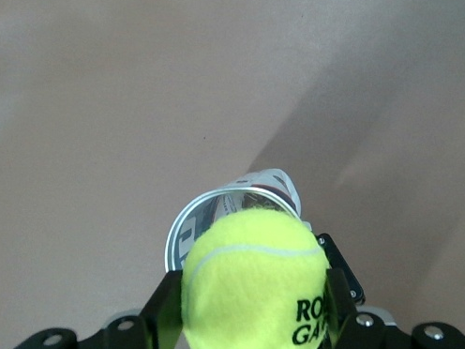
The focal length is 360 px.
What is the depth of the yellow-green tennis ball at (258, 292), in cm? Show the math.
Physical size ≈ 5.5 cm
Endpoints: (182, 292), (323, 292)
Size in the image = 323 - 182 = 141 px
Depth = focal length · physical size / size in the image = 360 · 5.5 / 141 = 14.0 cm
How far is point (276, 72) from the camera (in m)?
0.389
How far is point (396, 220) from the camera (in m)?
0.394
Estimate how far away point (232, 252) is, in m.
0.134
